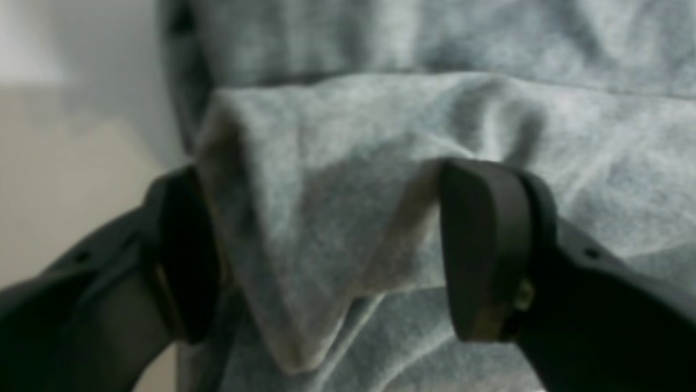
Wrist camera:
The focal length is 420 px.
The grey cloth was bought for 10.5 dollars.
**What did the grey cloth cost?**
The grey cloth cost 10.5 dollars.

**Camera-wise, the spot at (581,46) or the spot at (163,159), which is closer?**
The spot at (163,159)

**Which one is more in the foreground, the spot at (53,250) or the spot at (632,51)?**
The spot at (53,250)

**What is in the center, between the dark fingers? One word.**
Fabric

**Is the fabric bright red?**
No, the fabric is grey.

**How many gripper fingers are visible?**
Two gripper fingers are visible.

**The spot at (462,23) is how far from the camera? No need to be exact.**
14 centimetres

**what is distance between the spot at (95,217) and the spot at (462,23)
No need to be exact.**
13 centimetres

